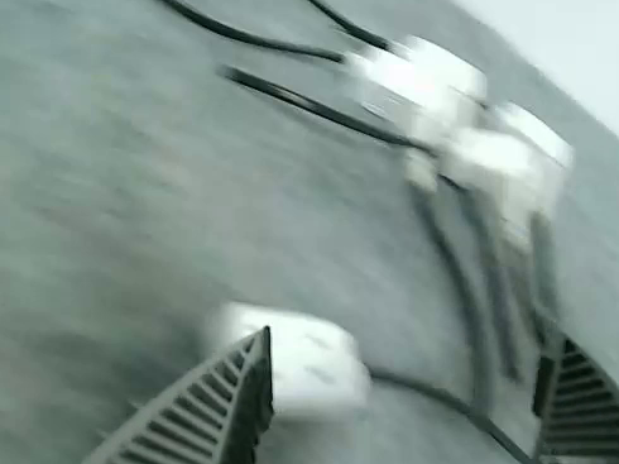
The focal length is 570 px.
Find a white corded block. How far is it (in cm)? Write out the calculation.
Location: (321, 378)
Opposite edges: (283, 416), (299, 313)
Size in the image = √((299 − 283)² + (416 − 313)²) = 104 px
Physical size ≈ 3.5 cm
Depth = focal length × physical size / size in the image = 570 × 3.5 / 104 = 19.2 cm
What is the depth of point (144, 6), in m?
0.238
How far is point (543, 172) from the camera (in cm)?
38.8
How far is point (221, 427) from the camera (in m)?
0.093
